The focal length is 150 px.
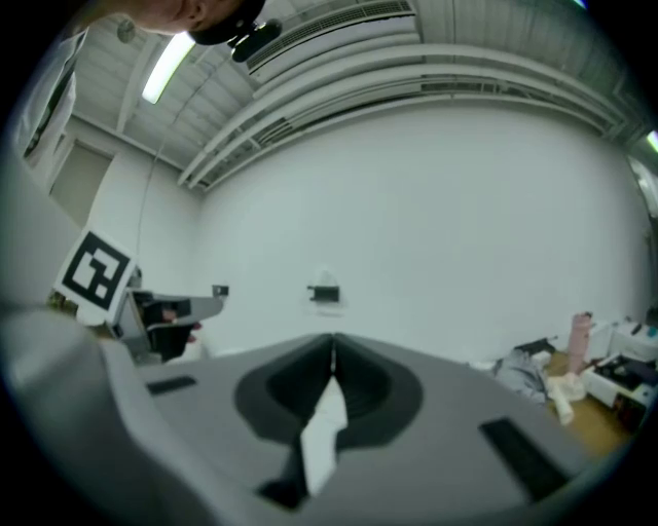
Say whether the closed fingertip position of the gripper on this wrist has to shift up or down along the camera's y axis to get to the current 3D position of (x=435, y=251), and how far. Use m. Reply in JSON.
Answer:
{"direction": "up", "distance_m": 0.087}

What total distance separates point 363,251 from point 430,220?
0.424 metres

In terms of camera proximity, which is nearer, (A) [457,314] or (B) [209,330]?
(A) [457,314]

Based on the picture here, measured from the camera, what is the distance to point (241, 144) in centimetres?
169.8

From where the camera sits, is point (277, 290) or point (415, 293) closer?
point (415, 293)

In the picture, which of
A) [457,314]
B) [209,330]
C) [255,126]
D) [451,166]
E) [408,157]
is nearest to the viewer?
[457,314]

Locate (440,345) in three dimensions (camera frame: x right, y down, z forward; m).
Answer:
(0.554, 0.454, 0.635)

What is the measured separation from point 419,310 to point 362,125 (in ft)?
4.848

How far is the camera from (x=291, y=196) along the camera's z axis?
120.7 centimetres

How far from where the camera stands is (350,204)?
3.224ft

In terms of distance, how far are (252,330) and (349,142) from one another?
68.87 inches

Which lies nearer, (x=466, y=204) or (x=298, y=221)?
(x=466, y=204)

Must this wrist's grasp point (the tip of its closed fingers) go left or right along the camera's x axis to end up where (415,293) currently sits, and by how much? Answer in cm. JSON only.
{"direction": "right", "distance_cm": 44.2}

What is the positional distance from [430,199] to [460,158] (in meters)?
0.413

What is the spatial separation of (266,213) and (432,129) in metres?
1.523

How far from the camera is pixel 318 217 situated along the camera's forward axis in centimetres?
106.1

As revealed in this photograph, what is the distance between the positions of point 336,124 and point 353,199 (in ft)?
2.996

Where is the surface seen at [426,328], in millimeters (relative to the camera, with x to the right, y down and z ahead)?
(481, 365, 683)

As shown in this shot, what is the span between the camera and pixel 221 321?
1313 mm

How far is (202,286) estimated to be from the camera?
1.585 metres

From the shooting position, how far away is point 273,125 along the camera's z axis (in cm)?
127.9

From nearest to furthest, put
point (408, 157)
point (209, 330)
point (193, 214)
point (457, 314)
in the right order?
point (457, 314) < point (408, 157) < point (209, 330) < point (193, 214)

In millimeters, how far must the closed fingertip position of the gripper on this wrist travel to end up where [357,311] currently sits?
792

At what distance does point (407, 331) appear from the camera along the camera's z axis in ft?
2.354

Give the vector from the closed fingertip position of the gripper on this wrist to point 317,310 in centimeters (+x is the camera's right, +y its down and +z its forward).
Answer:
(-9.1, 28.2, 82.9)

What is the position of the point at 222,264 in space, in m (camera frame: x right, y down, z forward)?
(-1.178, 0.075, 1.445)

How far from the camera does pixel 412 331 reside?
707 mm
